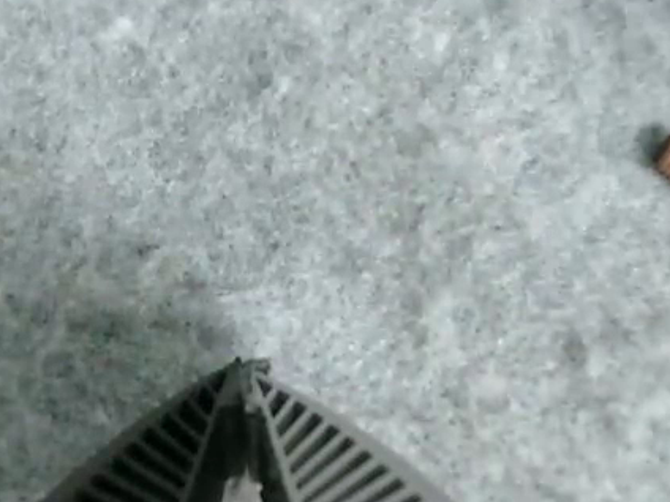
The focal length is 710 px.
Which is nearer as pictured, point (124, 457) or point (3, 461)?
point (124, 457)

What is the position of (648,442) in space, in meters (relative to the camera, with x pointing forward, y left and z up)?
(0.137, -0.059, -0.036)

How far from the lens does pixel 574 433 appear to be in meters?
0.137

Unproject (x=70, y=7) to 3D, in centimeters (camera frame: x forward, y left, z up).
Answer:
(14.1, 5.3, 4.9)

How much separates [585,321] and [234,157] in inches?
2.93

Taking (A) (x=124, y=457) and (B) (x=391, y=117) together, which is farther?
(B) (x=391, y=117)

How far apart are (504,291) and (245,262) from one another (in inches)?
1.97

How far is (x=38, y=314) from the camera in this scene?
5.29 inches

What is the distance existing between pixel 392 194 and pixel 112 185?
5.5cm

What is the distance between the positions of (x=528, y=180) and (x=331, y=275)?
0.139 feet

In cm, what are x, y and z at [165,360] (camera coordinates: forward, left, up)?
(13.5, 3.3, -2.1)

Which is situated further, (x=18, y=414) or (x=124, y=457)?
(x=18, y=414)

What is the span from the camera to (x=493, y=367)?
13.7 centimetres

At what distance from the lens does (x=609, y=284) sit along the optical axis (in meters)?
0.140

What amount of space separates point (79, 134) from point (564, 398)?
0.107m

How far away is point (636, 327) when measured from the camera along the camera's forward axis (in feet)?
0.457

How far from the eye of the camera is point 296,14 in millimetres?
143

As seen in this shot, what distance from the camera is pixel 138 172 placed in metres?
0.138

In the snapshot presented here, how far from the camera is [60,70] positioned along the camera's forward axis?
140mm

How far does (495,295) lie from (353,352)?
2.9 centimetres

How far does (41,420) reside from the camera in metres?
0.132
